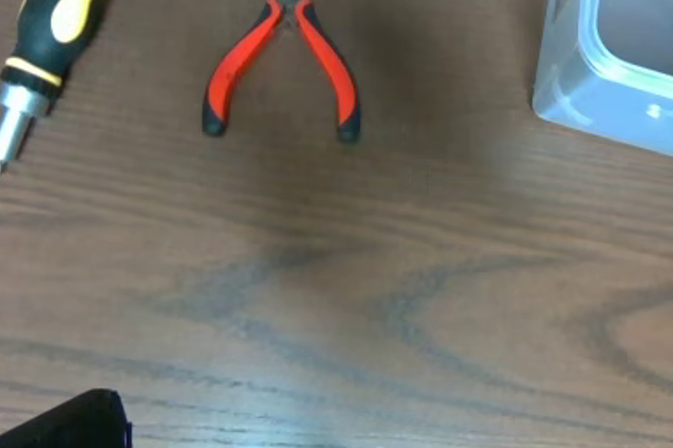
- gripper too close to the pliers near (290, 2). which way should it move sideways, left or right?
= right
- On which side of the yellow-handled screwdriver near (64, 2) do the gripper's jaws appear in the photo, left or right?
= right
